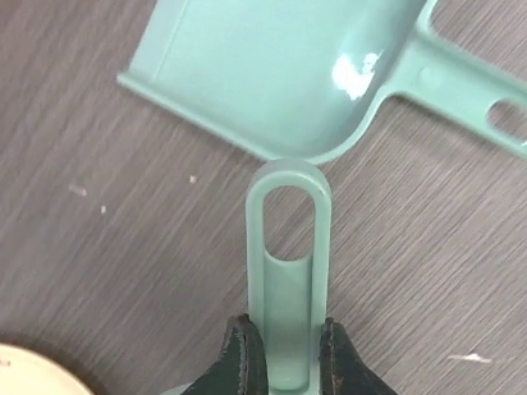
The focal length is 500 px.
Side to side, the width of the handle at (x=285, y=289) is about 21 millimetres.
